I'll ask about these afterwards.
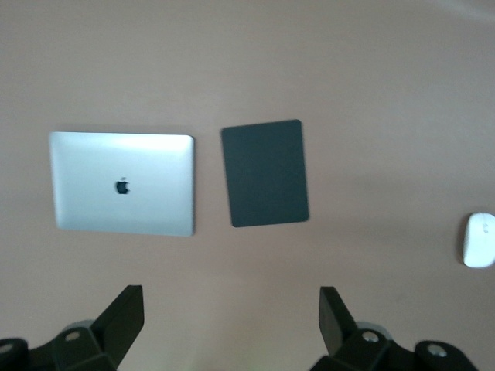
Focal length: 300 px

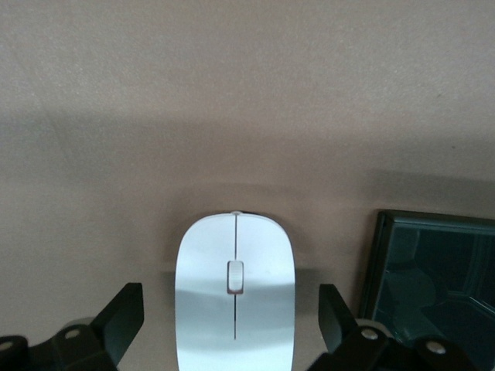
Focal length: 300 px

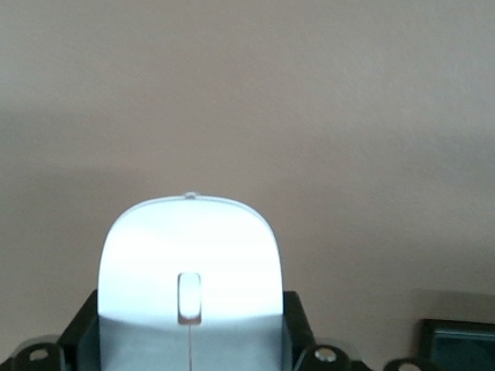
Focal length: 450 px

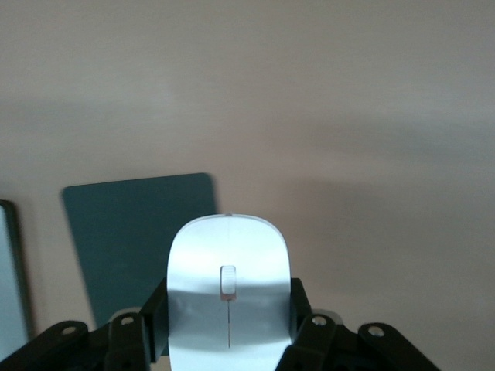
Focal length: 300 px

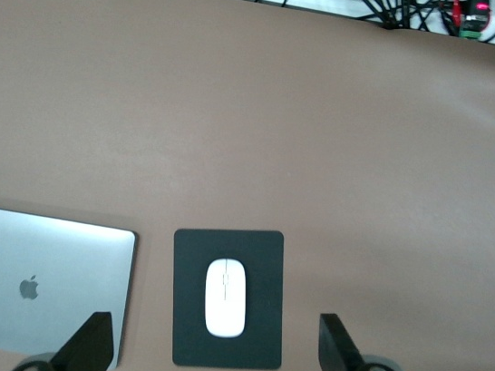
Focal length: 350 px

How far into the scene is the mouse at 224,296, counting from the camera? The depth is 49.5 centimetres.
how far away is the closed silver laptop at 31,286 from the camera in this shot 51.7 centimetres from the camera.
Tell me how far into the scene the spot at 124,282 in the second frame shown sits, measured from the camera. Around 15.6 centimetres.
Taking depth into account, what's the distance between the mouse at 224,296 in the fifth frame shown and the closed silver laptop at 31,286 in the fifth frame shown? Close to 29.8 centimetres.
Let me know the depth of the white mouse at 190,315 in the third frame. Depth: 13.1 centimetres.
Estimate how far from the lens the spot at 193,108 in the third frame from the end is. Around 26.5 centimetres.
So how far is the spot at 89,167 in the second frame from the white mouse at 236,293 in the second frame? Around 9.2 centimetres.
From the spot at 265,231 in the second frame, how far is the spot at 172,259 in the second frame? roughly 5.3 centimetres
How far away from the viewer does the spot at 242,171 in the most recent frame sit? Roughly 52.8 centimetres from the viewpoint.
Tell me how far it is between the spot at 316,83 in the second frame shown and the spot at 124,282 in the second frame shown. Roughly 13.8 centimetres.
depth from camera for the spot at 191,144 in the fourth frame I'd say 29.0 centimetres.
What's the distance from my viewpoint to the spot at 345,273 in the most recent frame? About 51.9 centimetres from the camera.
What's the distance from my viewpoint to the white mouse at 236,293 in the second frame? 13.3 centimetres from the camera.
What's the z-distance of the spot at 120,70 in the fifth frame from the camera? Roughly 53.9 centimetres from the viewpoint.
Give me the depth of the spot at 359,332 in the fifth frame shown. Around 51.4 centimetres.
